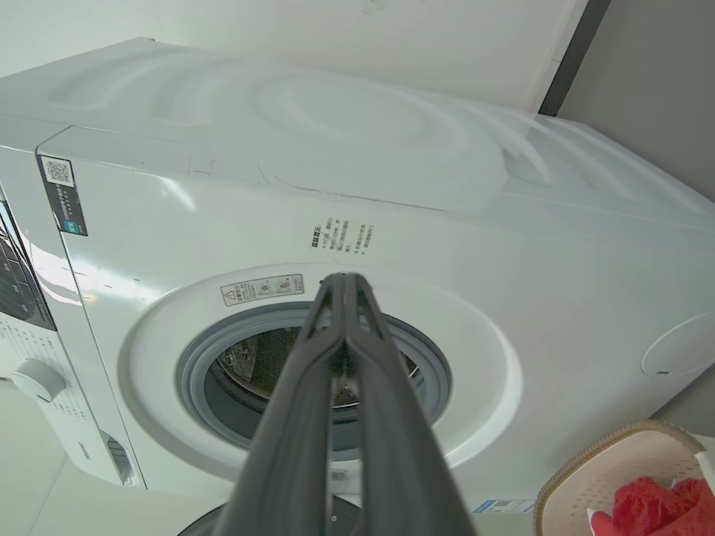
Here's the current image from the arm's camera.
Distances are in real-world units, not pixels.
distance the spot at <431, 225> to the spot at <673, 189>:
43 cm
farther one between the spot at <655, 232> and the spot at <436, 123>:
the spot at <436, 123>
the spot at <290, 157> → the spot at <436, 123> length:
29 cm
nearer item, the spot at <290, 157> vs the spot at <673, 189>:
the spot at <290, 157>
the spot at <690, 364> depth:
44 cm
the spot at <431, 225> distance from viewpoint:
30 cm
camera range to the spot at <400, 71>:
79 cm
